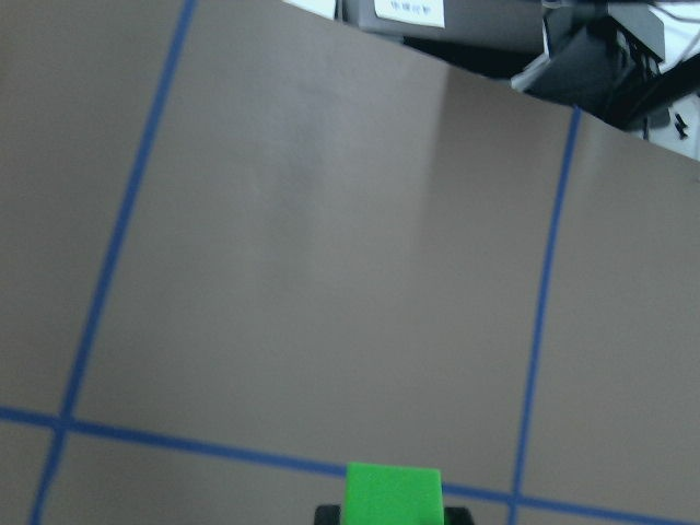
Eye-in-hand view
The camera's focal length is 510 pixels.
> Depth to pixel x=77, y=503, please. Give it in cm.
38.5 centimeters.
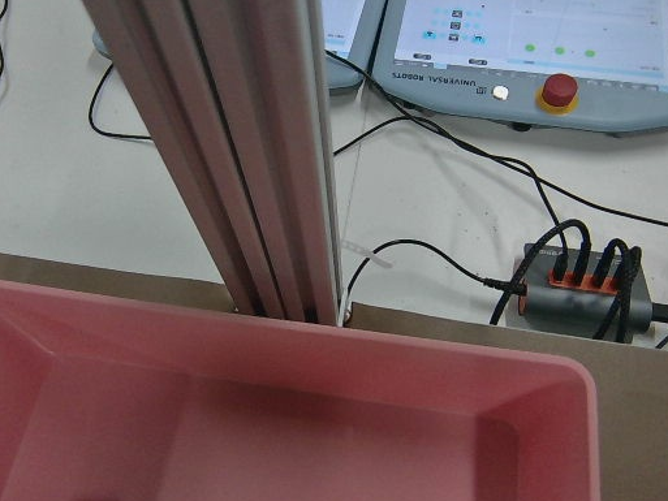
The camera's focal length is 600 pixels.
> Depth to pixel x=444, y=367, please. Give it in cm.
30.1 centimeters.
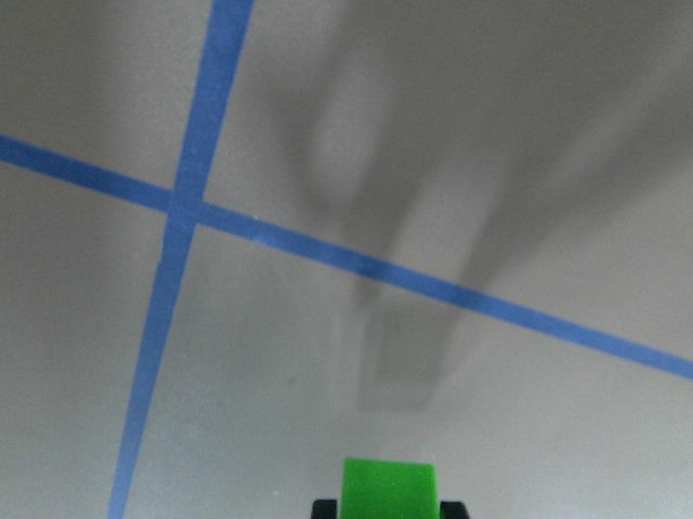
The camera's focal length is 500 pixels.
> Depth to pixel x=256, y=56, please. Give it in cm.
14.0 centimeters.
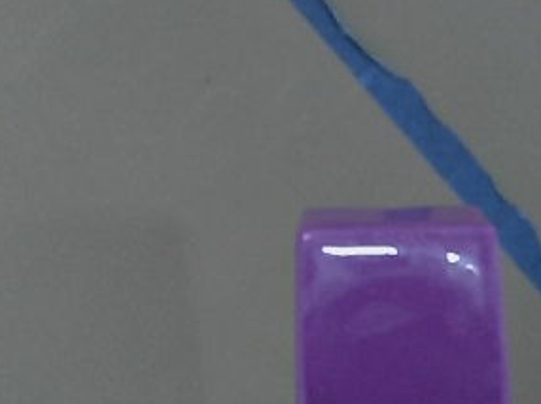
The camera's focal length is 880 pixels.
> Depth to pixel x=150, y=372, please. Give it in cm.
21.8 centimeters.
